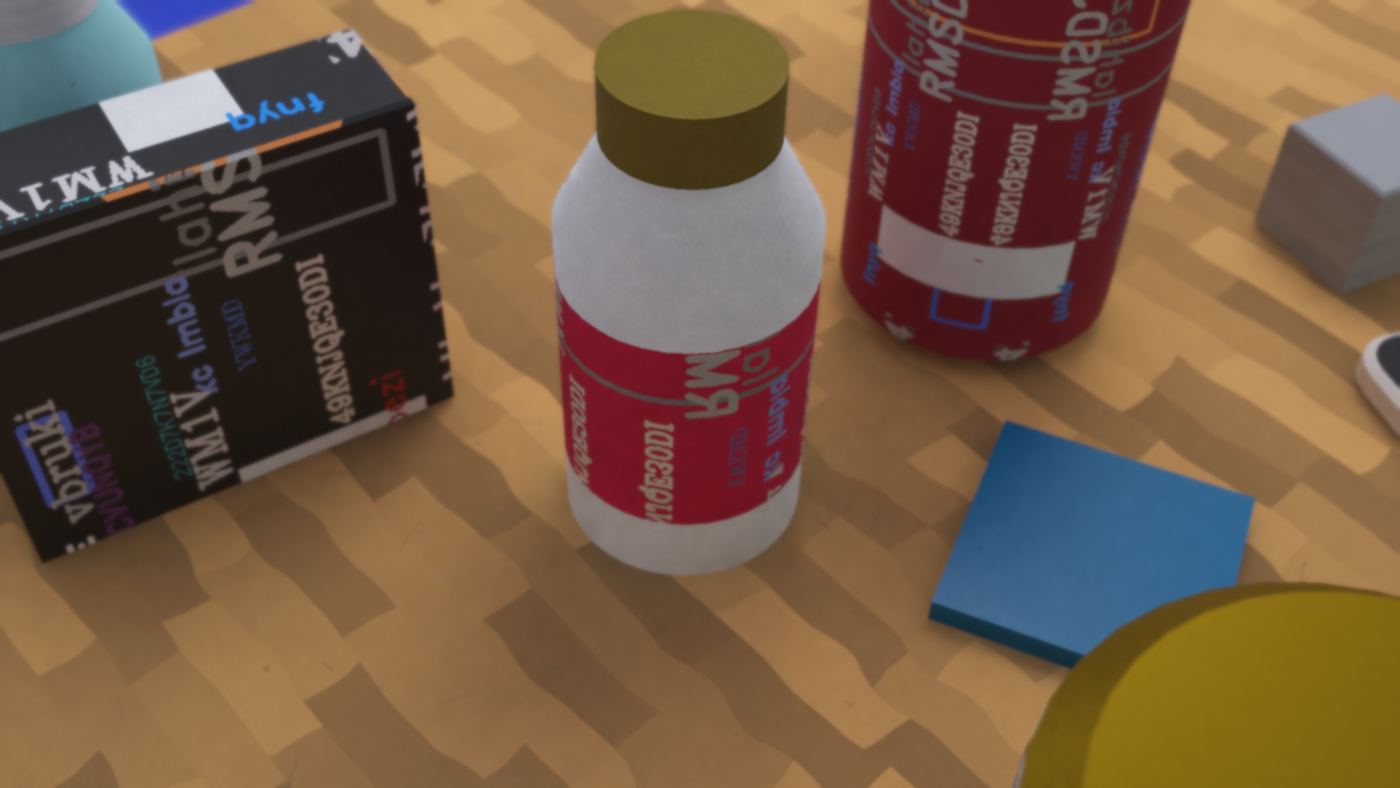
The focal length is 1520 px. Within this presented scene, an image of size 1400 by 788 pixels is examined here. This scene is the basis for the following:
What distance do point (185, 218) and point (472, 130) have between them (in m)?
0.138

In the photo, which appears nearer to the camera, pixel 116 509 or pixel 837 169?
pixel 116 509

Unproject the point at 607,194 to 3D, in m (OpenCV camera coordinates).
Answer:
(-0.014, -0.031, 0.238)

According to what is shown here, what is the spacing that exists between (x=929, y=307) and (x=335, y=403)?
12.2cm

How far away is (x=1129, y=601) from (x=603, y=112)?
132mm

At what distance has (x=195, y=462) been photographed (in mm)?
289

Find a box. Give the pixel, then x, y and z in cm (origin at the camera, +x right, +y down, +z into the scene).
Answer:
[210, 286], at (-8.6, -1.9, 26.6)

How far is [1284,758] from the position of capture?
108 mm

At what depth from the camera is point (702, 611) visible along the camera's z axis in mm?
281

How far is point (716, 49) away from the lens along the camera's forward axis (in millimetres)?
235

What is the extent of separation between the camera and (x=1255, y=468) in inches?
12.16

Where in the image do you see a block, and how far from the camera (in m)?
(1339, 193), 0.337 m

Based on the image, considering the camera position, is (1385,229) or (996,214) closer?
(996,214)

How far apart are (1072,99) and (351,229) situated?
13.2 centimetres

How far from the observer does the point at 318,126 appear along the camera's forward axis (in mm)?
258

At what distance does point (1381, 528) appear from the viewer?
0.299m

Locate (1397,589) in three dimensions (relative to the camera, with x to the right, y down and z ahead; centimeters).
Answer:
(13.2, 3.7, 28.8)

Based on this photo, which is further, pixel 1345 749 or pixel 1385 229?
pixel 1385 229

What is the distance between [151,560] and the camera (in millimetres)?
286
